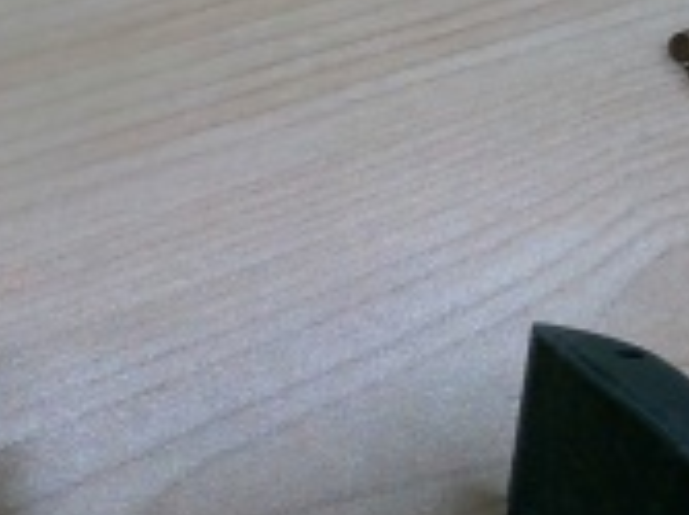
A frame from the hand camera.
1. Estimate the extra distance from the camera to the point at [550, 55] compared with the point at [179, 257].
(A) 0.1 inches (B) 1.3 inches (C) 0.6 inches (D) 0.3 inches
B
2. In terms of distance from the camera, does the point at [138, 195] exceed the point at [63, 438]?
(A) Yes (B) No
A
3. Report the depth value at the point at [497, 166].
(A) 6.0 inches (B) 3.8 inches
A
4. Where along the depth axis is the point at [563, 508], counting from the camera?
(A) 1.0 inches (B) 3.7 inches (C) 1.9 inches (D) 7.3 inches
B
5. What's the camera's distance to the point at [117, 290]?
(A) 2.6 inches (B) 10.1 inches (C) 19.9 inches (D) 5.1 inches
D
